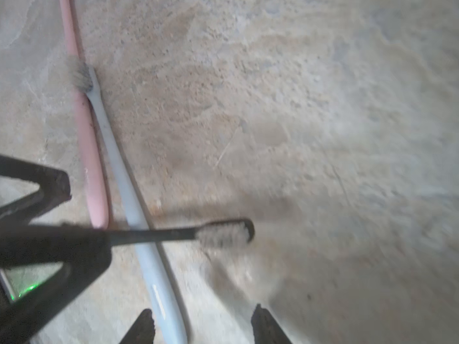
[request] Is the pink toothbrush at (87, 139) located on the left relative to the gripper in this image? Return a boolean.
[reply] true
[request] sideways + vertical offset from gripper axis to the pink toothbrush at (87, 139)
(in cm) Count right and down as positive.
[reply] -8.6, -5.0
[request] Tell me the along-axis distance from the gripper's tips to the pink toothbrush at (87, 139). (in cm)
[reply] 9.5
